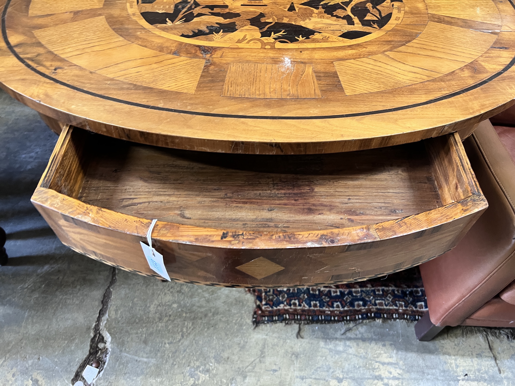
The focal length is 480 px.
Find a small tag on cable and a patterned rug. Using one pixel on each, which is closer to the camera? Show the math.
Small tag on cable: at (154, 254), depth ≈ 68.3 cm
Patterned rug: at (344, 300), depth ≈ 119.9 cm
Comparison: 68.3 < 119.9
Closer: small tag on cable
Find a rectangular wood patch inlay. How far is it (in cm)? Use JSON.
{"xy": [271, 81], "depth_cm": 81.6}
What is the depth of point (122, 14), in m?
0.98
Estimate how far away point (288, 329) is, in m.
1.15
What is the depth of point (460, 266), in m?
0.97
